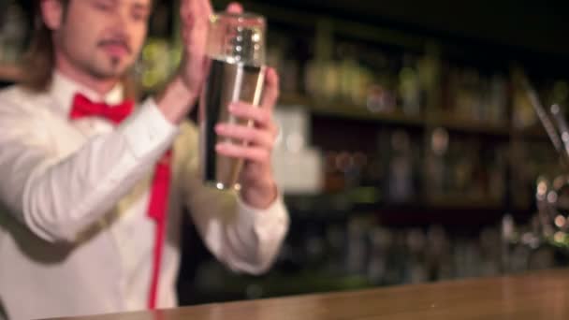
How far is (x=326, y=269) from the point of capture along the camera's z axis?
294 centimetres

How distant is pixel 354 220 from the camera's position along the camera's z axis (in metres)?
3.30

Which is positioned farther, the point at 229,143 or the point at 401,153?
the point at 401,153

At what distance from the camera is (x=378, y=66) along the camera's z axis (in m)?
3.52

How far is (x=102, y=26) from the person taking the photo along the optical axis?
54.5 inches

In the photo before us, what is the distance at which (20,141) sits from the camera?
1317 mm

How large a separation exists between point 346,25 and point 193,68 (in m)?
2.29

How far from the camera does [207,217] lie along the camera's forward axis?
5.13 ft

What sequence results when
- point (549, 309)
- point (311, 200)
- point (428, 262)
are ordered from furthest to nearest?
1. point (428, 262)
2. point (311, 200)
3. point (549, 309)

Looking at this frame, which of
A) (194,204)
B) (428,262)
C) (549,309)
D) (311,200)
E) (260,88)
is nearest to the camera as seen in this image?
(549,309)

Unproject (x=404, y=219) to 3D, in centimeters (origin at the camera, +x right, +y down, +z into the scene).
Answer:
(62, 31, 381)

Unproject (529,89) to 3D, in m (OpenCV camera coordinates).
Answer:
(0.43, -0.12, 1.30)

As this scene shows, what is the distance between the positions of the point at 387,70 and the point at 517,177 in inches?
45.1

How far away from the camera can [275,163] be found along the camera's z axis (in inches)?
107

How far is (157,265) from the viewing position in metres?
1.49

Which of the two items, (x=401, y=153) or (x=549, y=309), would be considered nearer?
(x=549, y=309)

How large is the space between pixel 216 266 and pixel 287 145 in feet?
1.78

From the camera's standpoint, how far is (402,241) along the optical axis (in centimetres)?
337

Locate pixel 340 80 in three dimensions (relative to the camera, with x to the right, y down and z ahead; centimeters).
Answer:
(25, -35, 326)

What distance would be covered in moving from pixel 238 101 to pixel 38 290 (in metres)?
0.59

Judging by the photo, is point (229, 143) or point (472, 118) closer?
point (229, 143)

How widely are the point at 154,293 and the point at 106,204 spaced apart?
0.36 metres

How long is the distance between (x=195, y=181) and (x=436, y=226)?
7.98 feet
